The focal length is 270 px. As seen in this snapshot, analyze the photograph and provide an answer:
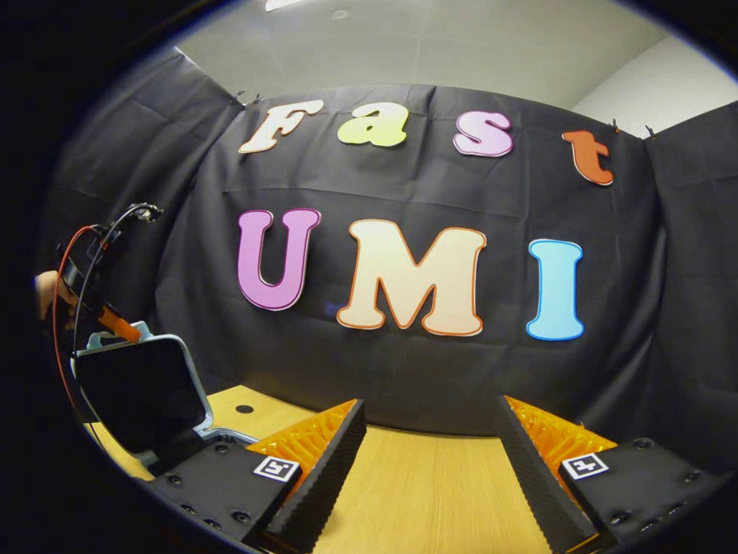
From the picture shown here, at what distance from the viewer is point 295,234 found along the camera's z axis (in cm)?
70.2

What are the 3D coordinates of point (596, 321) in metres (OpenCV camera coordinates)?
(0.608, 0.139, 0.520)

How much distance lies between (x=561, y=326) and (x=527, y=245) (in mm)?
265

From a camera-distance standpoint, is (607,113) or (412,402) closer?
(412,402)

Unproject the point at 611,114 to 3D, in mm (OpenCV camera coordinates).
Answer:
(1535, -1356, 902)

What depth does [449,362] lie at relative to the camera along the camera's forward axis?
0.594 m

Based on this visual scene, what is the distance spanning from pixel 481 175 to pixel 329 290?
21.91 inches

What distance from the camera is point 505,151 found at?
663 mm

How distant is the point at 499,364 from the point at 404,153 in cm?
72.5

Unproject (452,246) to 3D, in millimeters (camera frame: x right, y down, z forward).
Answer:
(205, -88, 635)

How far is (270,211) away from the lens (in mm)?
745

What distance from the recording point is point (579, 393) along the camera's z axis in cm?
51.4

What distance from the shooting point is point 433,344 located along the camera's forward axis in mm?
608

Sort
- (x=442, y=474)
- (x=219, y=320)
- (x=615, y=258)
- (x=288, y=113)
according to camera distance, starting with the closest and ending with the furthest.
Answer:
(x=442, y=474)
(x=615, y=258)
(x=219, y=320)
(x=288, y=113)

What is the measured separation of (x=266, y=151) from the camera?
81.5cm

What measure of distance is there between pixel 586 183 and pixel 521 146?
0.838 feet

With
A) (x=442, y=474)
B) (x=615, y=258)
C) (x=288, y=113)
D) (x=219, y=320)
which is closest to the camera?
(x=442, y=474)

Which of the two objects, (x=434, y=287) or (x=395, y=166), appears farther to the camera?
(x=395, y=166)

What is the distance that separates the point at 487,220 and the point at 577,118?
0.730 metres

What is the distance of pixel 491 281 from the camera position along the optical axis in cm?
60.3

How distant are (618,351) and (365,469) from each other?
2.630ft

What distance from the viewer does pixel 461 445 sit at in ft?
1.768
